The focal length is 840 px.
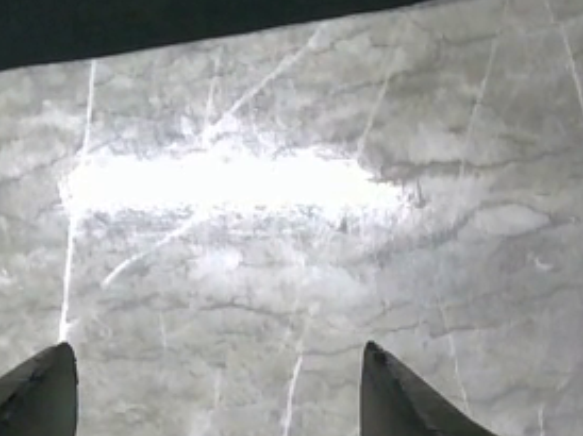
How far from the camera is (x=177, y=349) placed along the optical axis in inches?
9.72

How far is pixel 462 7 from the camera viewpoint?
189 millimetres

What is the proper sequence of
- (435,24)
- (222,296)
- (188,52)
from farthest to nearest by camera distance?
(222,296), (188,52), (435,24)

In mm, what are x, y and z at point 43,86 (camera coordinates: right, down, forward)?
(-69, -37, 231)

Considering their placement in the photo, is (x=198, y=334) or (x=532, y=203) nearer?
(x=532, y=203)

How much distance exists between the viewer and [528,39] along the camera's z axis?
187 mm

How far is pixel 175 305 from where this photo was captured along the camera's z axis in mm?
241

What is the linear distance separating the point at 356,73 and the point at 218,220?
0.183 feet

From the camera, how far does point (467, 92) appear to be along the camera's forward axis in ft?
0.640

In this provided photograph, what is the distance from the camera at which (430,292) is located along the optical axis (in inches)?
8.44

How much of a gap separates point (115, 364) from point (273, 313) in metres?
0.059

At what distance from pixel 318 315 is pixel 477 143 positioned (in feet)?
0.209

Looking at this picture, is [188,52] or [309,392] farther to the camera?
[309,392]

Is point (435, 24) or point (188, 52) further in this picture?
point (188, 52)

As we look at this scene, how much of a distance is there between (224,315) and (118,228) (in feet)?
0.130

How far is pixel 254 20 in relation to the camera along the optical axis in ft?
0.671

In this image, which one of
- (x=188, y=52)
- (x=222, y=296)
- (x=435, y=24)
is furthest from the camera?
(x=222, y=296)

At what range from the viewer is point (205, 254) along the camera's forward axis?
9.15 inches

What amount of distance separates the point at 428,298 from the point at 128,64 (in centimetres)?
9.9

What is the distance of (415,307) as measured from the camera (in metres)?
0.217

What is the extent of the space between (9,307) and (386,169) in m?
0.133

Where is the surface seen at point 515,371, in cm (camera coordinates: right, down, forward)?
(5.7, 3.9, 21.4)

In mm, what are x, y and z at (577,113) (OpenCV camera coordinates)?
(63, -23, 189)
